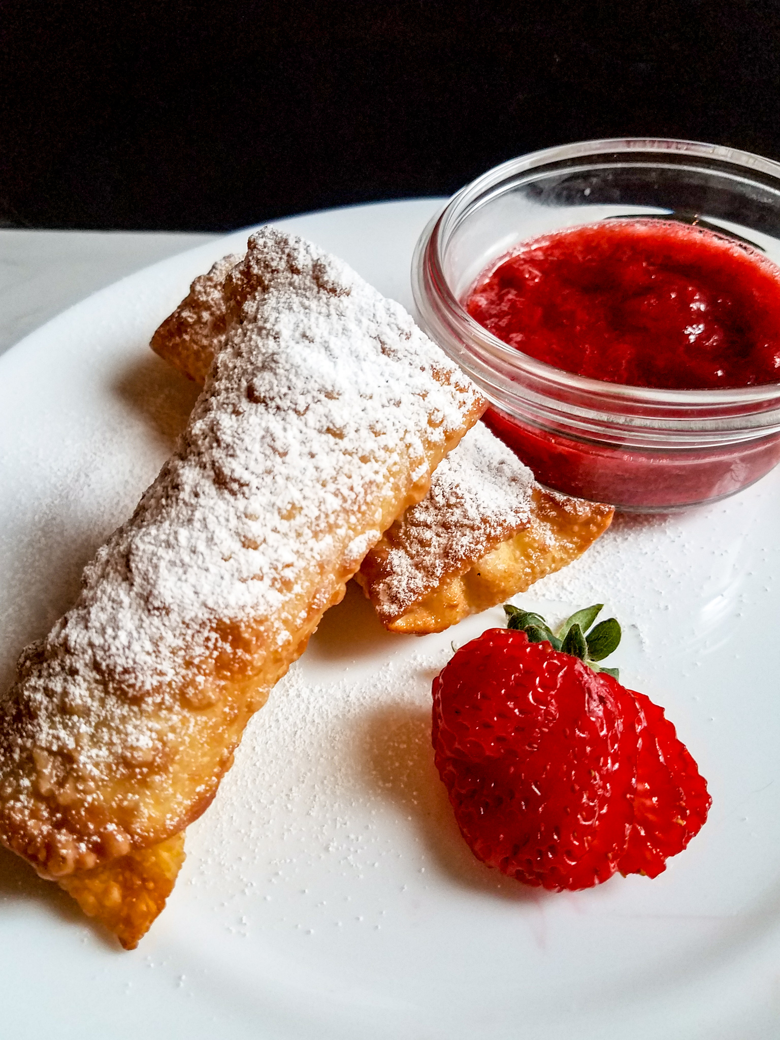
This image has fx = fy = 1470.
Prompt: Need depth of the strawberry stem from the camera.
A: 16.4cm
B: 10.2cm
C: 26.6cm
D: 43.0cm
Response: C

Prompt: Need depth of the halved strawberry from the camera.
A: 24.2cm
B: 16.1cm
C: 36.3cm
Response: A

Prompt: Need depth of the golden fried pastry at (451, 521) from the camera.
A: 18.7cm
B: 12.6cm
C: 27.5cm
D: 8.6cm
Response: C

